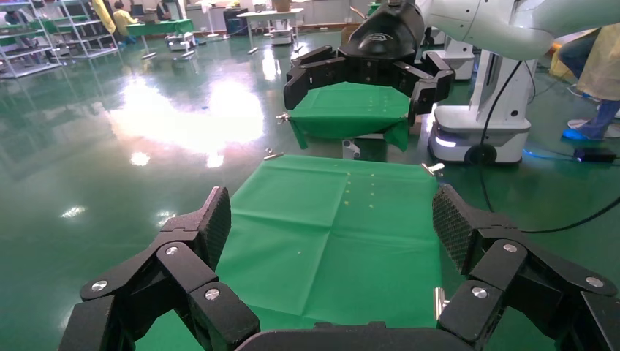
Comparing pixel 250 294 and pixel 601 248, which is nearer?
pixel 250 294

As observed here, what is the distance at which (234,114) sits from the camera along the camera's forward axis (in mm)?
3106

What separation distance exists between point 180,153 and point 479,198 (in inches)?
81.79

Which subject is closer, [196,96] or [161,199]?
[161,199]

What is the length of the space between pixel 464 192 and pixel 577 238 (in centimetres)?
53.4

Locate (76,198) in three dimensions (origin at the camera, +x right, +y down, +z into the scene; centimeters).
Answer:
(-146.1, 11.9, 196.5)

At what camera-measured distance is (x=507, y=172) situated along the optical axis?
191.9cm

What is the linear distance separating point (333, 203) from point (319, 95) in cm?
88.5

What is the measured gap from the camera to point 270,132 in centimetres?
274.1

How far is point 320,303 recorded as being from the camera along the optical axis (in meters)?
0.624

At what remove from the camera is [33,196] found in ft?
6.530

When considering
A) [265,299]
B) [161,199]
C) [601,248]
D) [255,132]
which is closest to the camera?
[265,299]

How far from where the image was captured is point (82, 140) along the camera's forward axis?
2.651m

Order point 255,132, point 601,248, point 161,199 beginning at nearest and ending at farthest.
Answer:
point 601,248, point 161,199, point 255,132

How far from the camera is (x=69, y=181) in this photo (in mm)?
2126

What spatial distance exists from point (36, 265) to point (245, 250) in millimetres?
1412

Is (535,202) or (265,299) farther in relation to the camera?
(535,202)

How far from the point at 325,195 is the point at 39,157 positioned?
261.8 centimetres

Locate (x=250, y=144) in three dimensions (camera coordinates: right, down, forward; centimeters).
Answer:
(-48.6, -28.2, 256.6)

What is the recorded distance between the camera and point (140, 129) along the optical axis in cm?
284.1

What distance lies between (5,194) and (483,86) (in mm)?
3001

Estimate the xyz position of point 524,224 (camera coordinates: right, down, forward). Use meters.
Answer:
(1.031, 0.219, 1.522)

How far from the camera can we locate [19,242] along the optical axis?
5.404 ft
